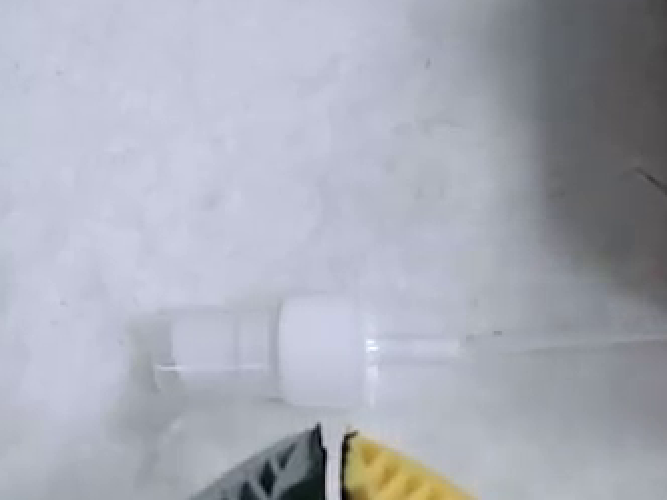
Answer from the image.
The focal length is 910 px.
Query: I'm trying to tell which is farther from the camera, the point at (x=17, y=207) or the point at (x=207, y=466).
Result: point at (x=17, y=207)
Query: Quick one: how much further out is the point at (x=378, y=3) than the point at (x=469, y=328) (cm)? Leave out the unit.
Result: 5.0
Query: How far is the point at (x=59, y=39) from where the picture was taken (cm)? Leave out the unit.
Result: 24.4
Query: What's the spatial distance between the point at (x=17, y=207) and the point at (x=469, y=328) (cm)? Leave out the unit.
Result: 10.9
Query: Estimate depth: the point at (x=322, y=11). Answer in cm. Leave out the unit.
Result: 24.1
Query: What distance is the point at (x=15, y=245) from the camera at (cm)? Leave out the unit.
Result: 21.2
